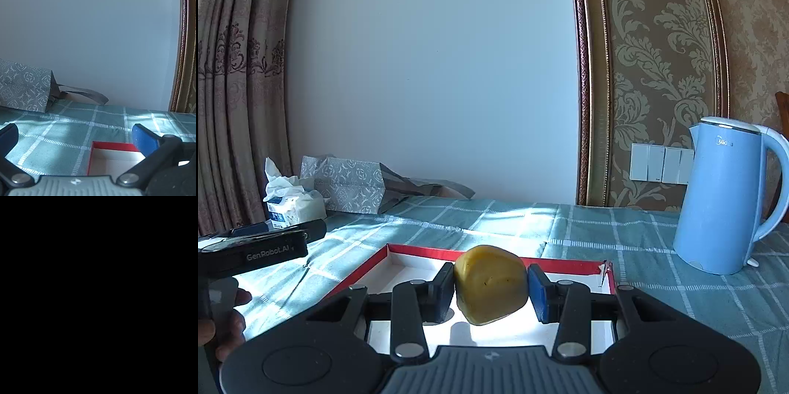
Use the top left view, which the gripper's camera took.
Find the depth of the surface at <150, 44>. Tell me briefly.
That's 68.5 centimetres.
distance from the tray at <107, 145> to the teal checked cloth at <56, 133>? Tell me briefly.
I get 13.2 centimetres.
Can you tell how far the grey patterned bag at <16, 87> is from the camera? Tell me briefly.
The depth is 47.4 centimetres.
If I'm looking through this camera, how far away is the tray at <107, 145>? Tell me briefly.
Around 32.4 centimetres.
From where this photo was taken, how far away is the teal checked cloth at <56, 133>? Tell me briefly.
Approximately 39.9 centimetres.
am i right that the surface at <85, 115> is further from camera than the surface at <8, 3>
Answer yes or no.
No.
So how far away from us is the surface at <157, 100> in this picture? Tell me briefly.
72.1 centimetres or so.
